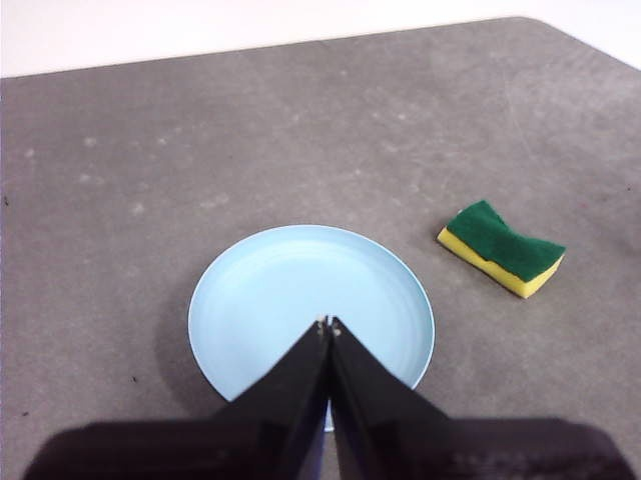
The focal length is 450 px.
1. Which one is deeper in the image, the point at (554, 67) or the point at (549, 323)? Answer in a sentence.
Between the point at (549, 323) and the point at (554, 67), the one lying at greater depth is the point at (554, 67).
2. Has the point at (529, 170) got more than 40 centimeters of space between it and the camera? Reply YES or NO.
YES.
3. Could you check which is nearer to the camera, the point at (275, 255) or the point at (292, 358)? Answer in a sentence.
Of the point at (275, 255) and the point at (292, 358), the one in front from the camera's view is the point at (292, 358).
